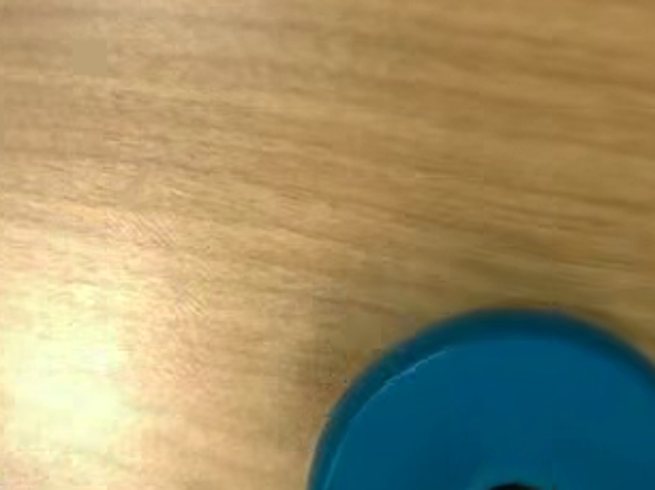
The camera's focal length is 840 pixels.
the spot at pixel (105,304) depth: 153 millimetres
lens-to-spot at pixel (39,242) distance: 154 millimetres
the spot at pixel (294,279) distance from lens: 147 millimetres
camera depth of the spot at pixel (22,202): 155 millimetres
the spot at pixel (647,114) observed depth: 137 millimetres
